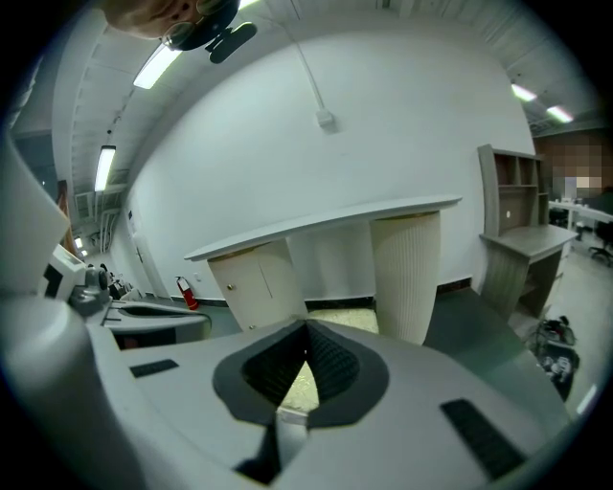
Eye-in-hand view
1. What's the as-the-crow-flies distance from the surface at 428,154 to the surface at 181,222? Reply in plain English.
About 215.6 centimetres apart.
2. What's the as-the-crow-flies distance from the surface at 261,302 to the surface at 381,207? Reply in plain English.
About 56.6 centimetres apart.
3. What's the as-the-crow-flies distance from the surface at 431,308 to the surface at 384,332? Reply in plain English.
About 24.9 centimetres apart.
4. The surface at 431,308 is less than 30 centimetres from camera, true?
nope
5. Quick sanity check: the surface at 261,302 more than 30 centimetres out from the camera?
yep
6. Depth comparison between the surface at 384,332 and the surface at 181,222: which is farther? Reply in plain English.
It's the surface at 181,222.
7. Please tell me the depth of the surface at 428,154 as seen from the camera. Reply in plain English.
I'd say 62.5 centimetres.
